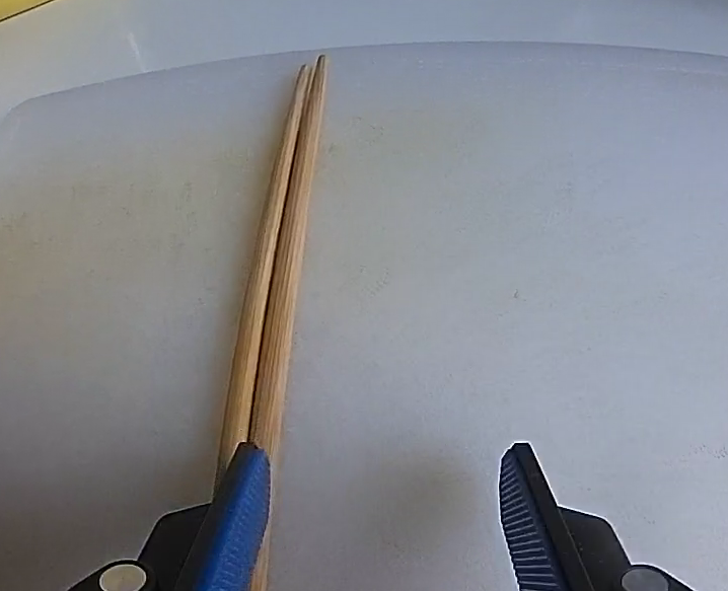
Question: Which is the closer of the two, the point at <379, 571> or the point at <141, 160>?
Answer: The point at <379, 571>

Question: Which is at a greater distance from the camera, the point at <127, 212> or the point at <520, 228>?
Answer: The point at <127, 212>

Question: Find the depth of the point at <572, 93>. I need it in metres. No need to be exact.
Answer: 0.20 meters

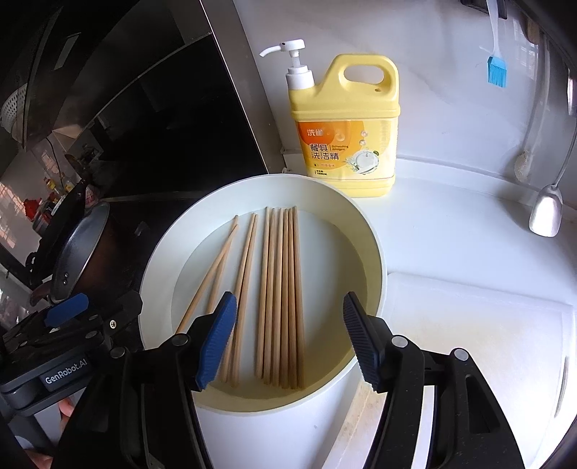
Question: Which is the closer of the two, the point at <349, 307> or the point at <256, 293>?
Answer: The point at <349, 307>

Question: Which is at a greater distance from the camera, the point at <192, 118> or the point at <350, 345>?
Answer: The point at <192, 118>

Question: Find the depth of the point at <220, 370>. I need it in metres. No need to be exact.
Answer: 0.21 meters

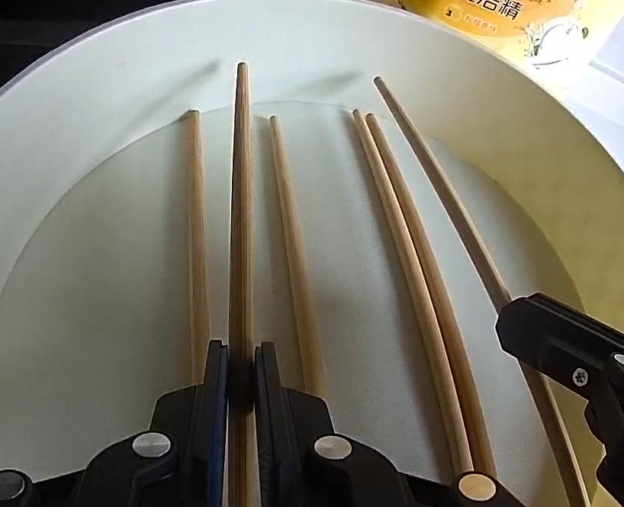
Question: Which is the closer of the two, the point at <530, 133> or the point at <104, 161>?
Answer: The point at <104, 161>

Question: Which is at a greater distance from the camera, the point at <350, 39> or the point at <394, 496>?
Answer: The point at <350, 39>

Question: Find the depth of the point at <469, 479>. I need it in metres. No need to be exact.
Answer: 0.07 meters

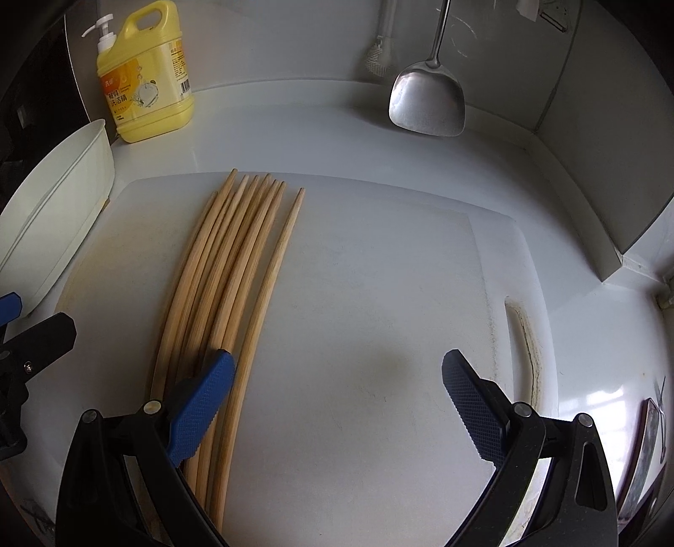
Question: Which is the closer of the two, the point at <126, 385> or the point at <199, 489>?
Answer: The point at <199, 489>

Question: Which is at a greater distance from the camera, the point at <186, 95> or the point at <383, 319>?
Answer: The point at <186, 95>

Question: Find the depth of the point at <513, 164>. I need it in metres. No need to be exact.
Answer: 0.27 meters

